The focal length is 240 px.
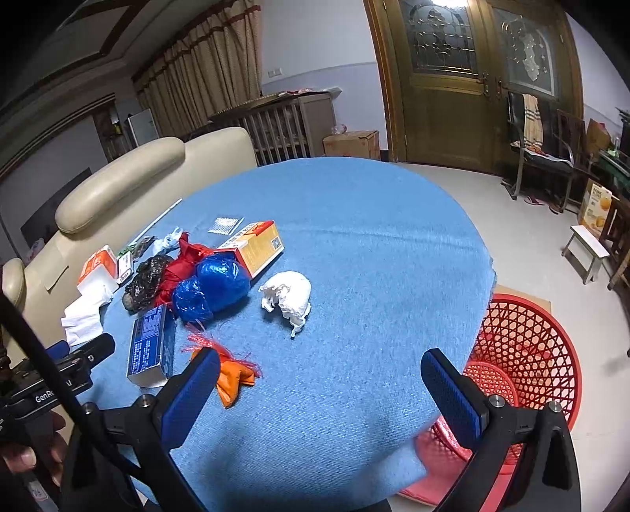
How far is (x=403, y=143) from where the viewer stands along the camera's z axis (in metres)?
2.141

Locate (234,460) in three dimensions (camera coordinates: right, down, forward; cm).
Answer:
(-6.9, 15.1, 14.6)

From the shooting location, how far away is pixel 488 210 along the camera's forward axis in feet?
4.584

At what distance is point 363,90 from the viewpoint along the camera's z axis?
6.126 feet

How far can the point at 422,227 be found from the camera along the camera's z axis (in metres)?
0.334

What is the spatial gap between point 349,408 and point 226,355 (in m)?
0.126

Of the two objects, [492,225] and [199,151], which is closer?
[199,151]

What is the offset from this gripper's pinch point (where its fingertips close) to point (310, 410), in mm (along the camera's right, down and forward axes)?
(-7, 73, 46)

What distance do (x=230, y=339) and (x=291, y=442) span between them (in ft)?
0.427

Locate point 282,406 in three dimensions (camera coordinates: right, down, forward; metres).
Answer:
(-0.030, 0.110, 0.182)

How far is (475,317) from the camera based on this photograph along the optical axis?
0.207m

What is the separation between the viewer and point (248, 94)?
2.262 metres

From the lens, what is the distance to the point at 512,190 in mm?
1504

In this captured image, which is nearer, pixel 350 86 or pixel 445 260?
pixel 445 260

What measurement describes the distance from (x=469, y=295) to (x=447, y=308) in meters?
0.035

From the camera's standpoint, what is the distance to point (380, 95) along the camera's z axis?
1834 millimetres

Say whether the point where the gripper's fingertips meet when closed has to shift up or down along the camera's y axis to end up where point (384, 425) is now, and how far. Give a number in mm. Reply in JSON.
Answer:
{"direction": "down", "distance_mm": 78}

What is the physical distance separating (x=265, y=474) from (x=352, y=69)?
2.743 metres

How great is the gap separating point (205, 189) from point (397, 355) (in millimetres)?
772

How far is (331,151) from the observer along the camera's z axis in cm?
206.5

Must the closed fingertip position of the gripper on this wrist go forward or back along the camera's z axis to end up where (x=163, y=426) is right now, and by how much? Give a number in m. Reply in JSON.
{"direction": "back", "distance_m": 0.077}

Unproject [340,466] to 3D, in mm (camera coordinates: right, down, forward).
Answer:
(16, 140, 136)

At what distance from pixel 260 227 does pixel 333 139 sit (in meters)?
2.085

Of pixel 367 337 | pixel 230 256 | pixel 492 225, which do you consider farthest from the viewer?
pixel 492 225

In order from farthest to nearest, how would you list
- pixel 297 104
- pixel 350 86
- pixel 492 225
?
pixel 350 86, pixel 297 104, pixel 492 225

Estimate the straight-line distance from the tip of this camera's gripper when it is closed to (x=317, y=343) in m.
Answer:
0.098
